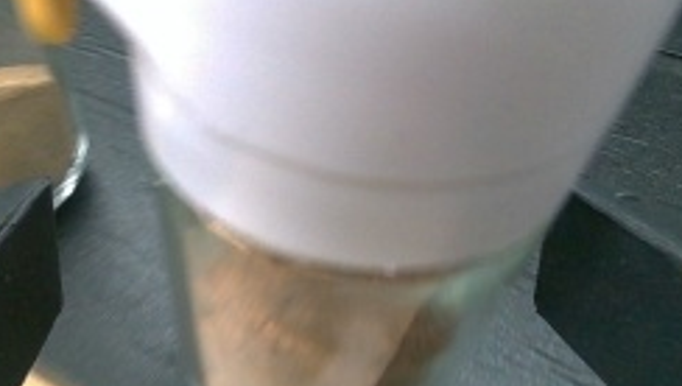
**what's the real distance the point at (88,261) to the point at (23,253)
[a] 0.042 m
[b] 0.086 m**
b

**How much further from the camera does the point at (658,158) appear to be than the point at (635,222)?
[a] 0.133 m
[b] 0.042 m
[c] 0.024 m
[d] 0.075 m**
a

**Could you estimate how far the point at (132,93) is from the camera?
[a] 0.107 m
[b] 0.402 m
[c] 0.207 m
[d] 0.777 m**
c

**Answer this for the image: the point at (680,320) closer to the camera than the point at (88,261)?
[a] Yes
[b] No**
a

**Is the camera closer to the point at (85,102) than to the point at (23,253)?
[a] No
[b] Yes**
a

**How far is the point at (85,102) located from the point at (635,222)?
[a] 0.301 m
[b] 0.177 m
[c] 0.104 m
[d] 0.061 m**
b

